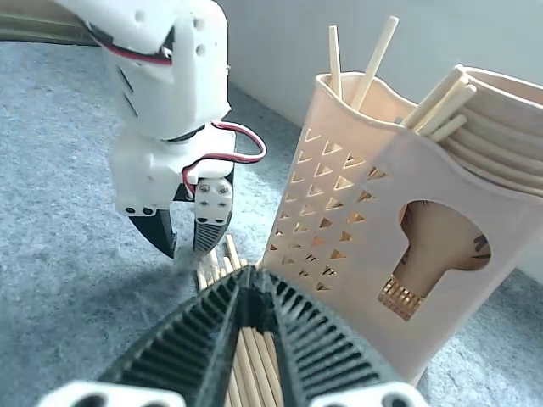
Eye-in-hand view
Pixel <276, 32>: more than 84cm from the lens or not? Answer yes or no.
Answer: No.
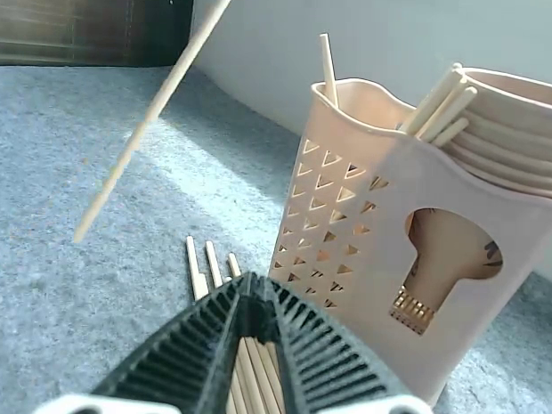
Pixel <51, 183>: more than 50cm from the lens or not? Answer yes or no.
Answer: No.
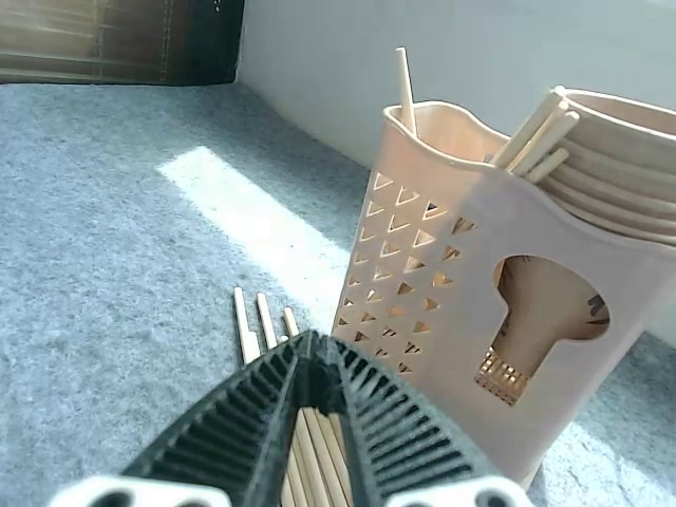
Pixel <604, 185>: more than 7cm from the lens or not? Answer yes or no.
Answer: Yes.
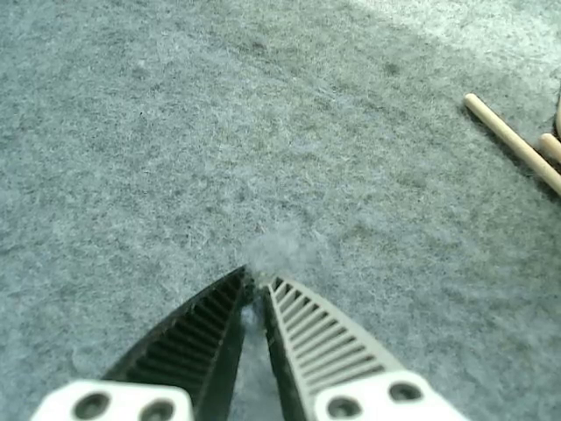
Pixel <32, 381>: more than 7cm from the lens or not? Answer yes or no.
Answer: Yes.
